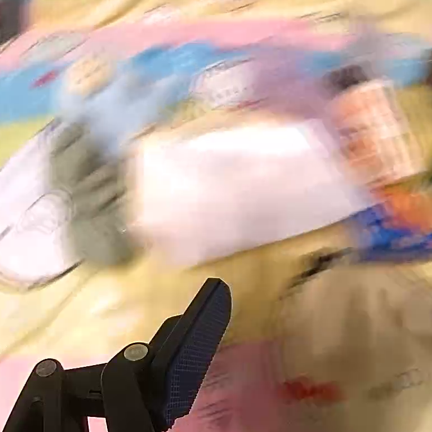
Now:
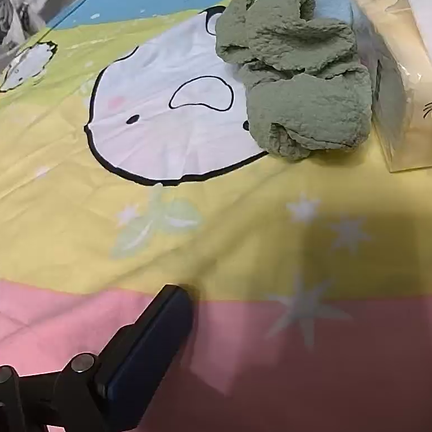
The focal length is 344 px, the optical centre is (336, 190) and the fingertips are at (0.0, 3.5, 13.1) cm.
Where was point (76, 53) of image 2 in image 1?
out of view
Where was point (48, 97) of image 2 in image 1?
out of view
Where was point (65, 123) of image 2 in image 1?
out of view
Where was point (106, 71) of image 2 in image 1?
out of view
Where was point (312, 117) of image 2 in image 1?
[97, 248]
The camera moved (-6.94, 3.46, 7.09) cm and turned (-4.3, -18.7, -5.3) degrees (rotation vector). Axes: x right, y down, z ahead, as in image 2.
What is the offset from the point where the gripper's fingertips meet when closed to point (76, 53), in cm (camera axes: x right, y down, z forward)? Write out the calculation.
In image 1: out of view, so can't triangulate
Depth by eye ≈ 19.7 cm
Right of the camera ≈ -20.4 cm
Down from the camera ≈ -10.8 cm
Offset = (right, down, depth) − fingertips = (-20.4, -10.8, 19.7) − (0.0, 3.5, 13.1) = (-20.4, -14.3, 6.6) cm
Would closing now pinch that exact spot? no
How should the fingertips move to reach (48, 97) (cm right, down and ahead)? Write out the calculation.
In image 1: out of view, so can't triangulate
Depth by eye ≈ 16.3 cm
Right of the camera ≈ -19.3 cm
Down from the camera ≈ -6.2 cm
Offset = (right, down, depth) − fingertips = (-19.3, -6.2, 16.3) − (0.0, 3.5, 13.1) = (-19.3, -9.7, 3.2) cm
Would closing now pinch that exact spot? no
